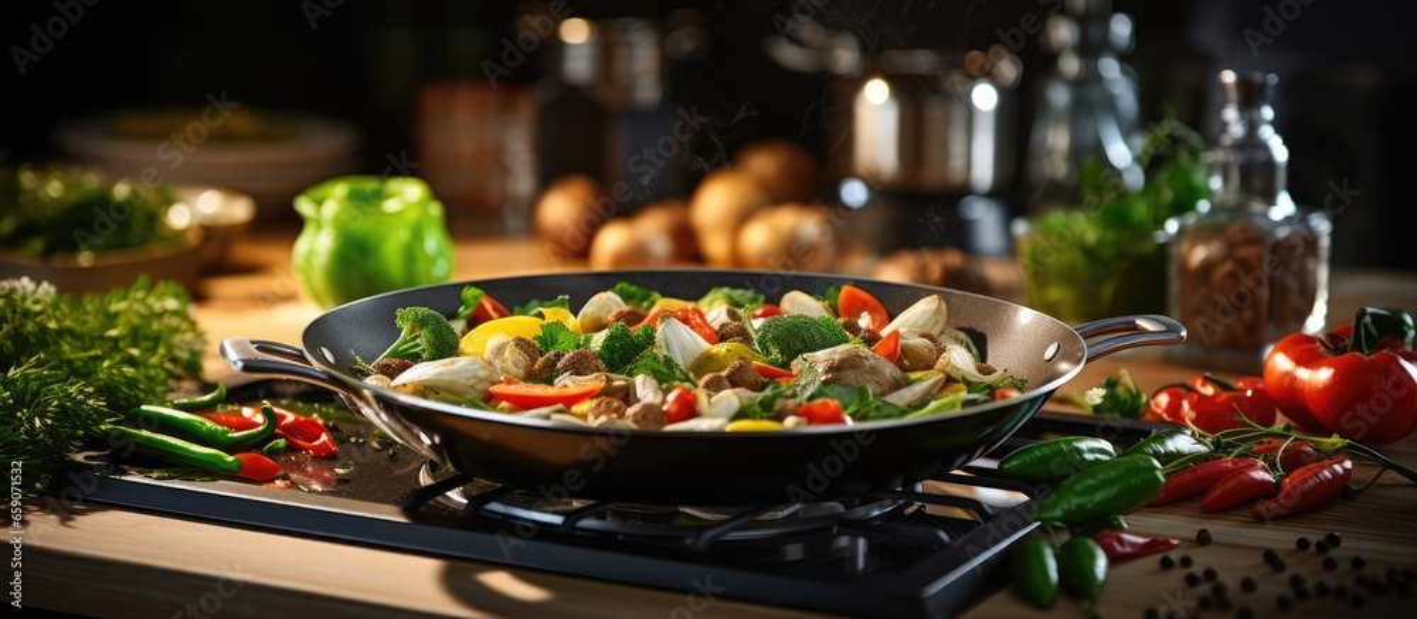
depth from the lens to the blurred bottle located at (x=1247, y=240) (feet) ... 4
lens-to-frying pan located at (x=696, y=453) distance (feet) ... 3
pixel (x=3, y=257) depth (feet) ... 5
